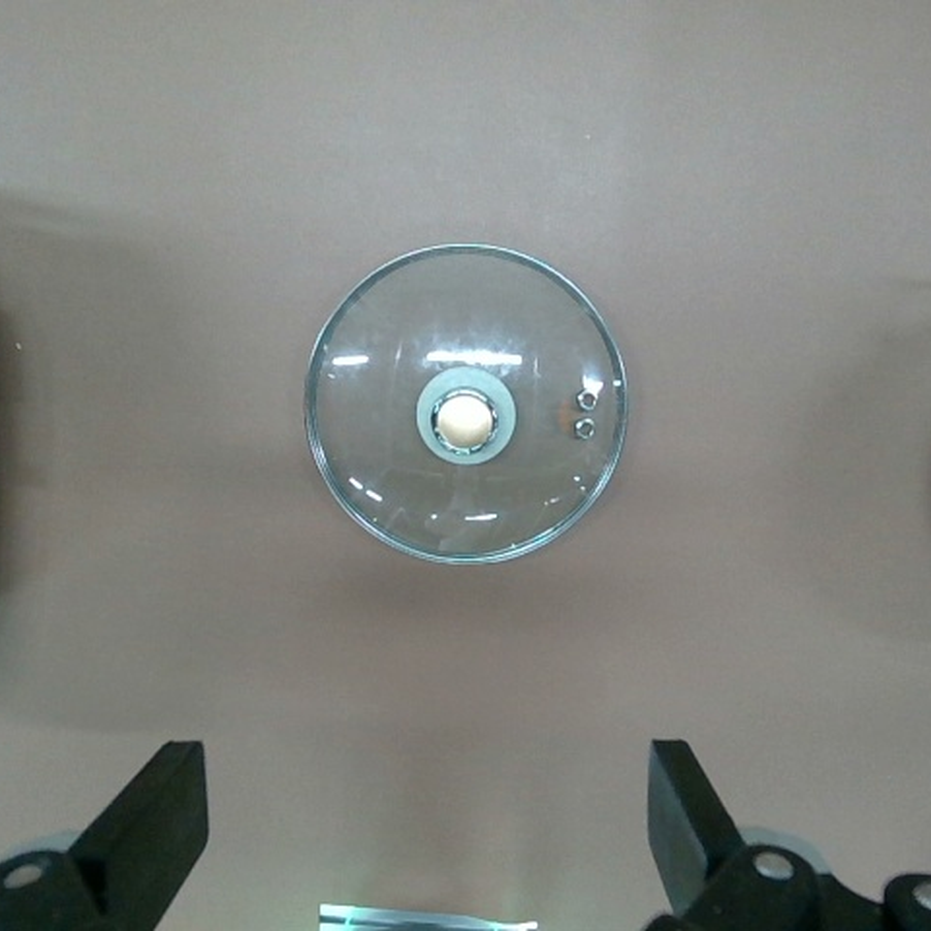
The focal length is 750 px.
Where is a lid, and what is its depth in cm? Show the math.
Pixel: (468, 383)
Edge pixels: (307, 403), (625, 403)
Apparent size = 625 - 307 = 318 px
True size ~ 23.7 cm
Distance = focal length * true size / apparent size = 750 * 23.7 / 318 = 55.9 cm
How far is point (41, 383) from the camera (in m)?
0.566
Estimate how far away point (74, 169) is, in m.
0.531
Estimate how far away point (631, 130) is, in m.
0.519
